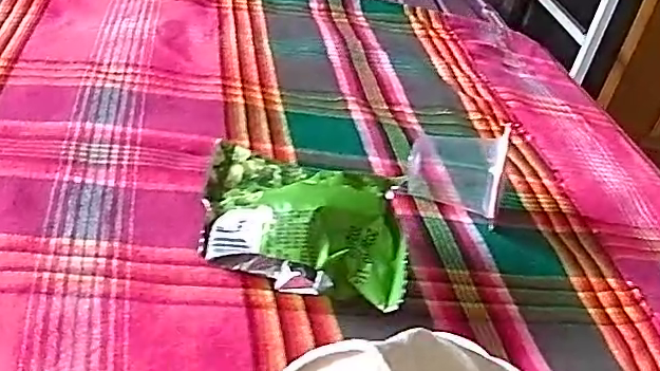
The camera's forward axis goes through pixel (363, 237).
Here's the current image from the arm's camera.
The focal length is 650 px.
Relative to the camera, where is the green snack wrapper? Axes are x right, y up, z backward; units are inches. (-0.6, 0.3, -8.5)
